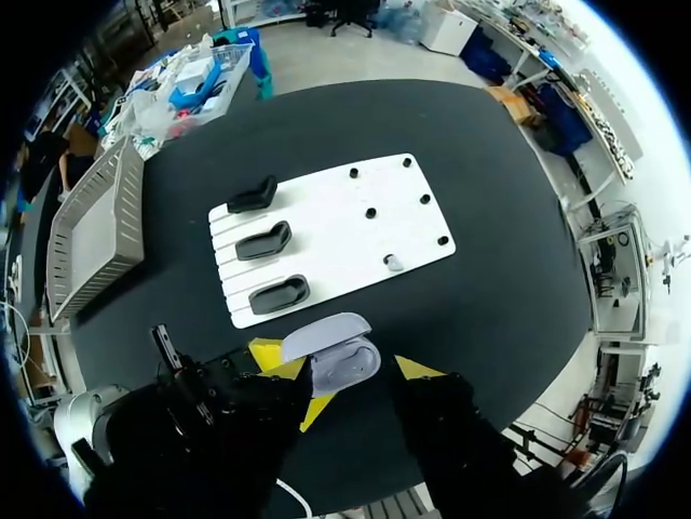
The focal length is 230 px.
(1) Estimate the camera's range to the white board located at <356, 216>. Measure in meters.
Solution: 0.275 meters
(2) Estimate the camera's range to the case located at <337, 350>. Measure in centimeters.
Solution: 11.7 centimeters
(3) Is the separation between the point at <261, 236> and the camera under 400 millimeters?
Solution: yes
